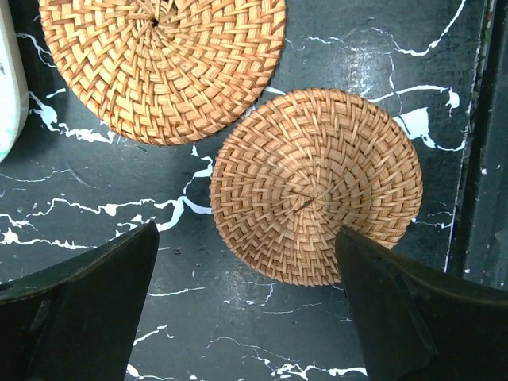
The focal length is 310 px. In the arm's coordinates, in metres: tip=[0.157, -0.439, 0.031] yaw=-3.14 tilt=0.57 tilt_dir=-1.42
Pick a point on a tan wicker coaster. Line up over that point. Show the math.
Tan wicker coaster: pixel (170, 71)
Where the gripper would land: (245, 227)
Offset right in the picture ≈ -0.034 m
Offset up in the picture ≈ 0.073 m
Picture right, in the arm's axes = (cos(yaw), sin(yaw)) = (cos(-3.14), sin(-3.14)) = (-1.000, -0.002)
Picture up, in the arm's axes = (-sin(yaw), cos(yaw)) = (0.002, -1.000)
Move = offset right × picture right + offset up × picture up = -0.034 × (-1.000, -0.002) + 0.073 × (0.002, -1.000) = (0.034, -0.073) m
Target = tip + move = (0.157, -0.439) + (0.034, -0.073) = (0.191, -0.512) m
Length of the move = √(0.034² + (-0.073)²) = 0.081 m
Lined up to begin with (within 0.02 m)? 0.081 ≥ 0.02, so no
